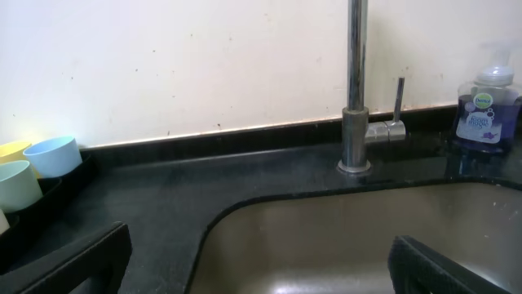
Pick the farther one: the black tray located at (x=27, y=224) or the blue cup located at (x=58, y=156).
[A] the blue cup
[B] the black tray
A

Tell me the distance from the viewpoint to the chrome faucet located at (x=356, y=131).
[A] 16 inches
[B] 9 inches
A

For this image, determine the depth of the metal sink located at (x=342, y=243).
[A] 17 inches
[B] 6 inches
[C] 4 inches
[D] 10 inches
A

